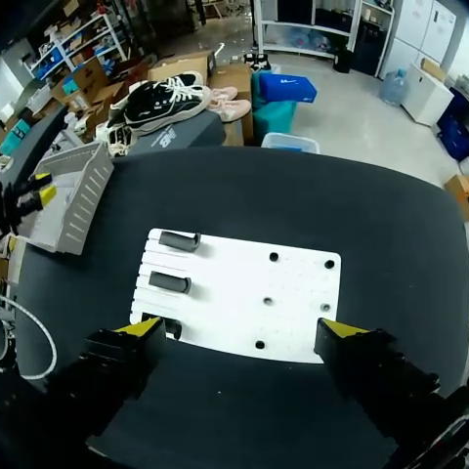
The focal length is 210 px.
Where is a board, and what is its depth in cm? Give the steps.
Location: (247, 293)
Edge pixels: (228, 352), (243, 240)
Size in the image = sqrt((243 - 228)^2 + (352 - 240)^2) = 113 px
Actual size: about 15.9 cm
Depth = focal length * actual size / size in the image = 210 * 15.9 / 113 = 29.5 cm
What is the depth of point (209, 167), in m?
0.354
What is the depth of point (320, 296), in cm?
26.3
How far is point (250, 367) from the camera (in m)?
0.249
